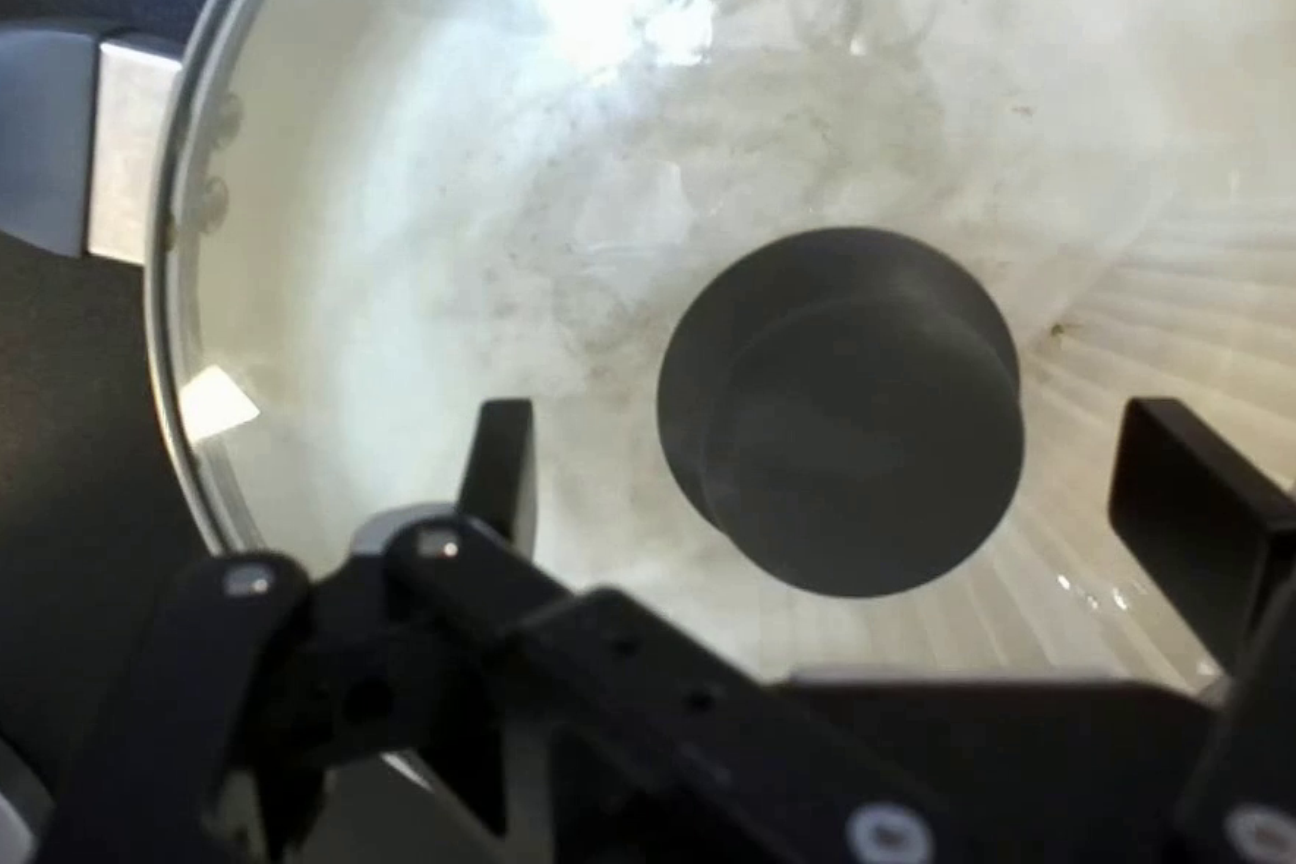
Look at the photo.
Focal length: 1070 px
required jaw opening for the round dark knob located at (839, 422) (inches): 2.5
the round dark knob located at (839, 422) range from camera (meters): 0.181
